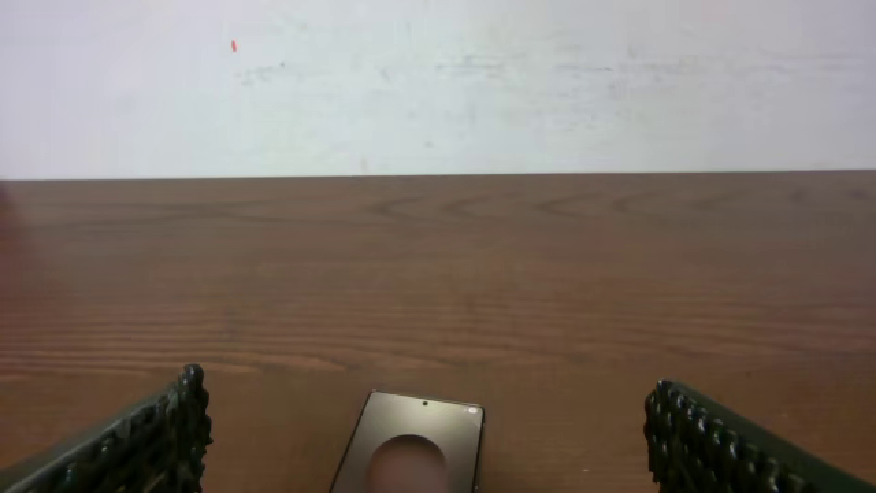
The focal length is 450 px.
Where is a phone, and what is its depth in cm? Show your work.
Location: (412, 453)
Edge pixels: (349, 441), (478, 454)
Apparent size = √((478 − 349)² + (454 − 441)²) = 130 px
Real size ≈ 7.5 cm
Distance = focal length × real size / apparent size = 450 × 7.5 / 130 = 26.0 cm
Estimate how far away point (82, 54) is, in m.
0.516
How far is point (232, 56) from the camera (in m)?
0.526
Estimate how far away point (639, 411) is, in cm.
28.8
